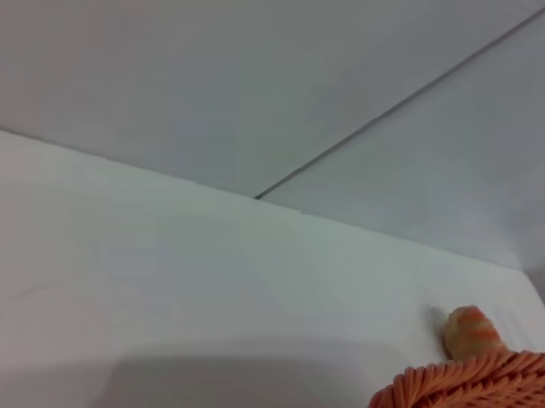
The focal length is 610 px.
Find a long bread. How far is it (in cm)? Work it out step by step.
Position in the image: (470, 330)
Edges: (443, 338), (494, 326)
Size in pixels = sqrt((494 - 443)**2 + (338 - 326)**2) = 52 px
Actual size ~ 4.3 cm
Depth = focal length * actual size / size in pixels = 610 * 4.3 / 52 = 50.4 cm
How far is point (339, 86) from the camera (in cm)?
34.3
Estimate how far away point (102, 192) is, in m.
0.316
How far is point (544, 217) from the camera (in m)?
0.656
